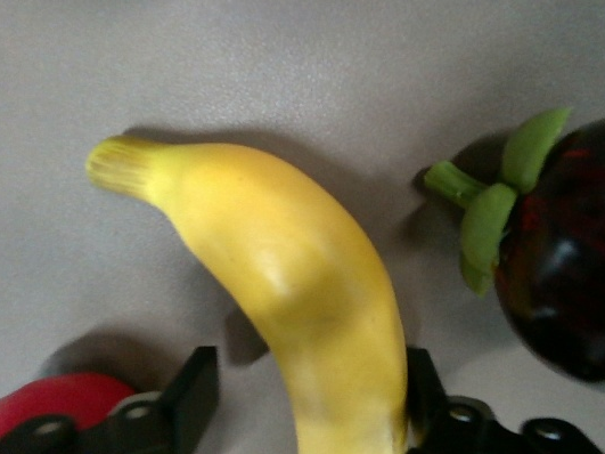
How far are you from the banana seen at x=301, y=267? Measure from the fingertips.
Around 7.5cm
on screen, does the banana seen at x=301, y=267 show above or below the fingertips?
Above
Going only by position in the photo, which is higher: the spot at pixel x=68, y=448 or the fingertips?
The fingertips
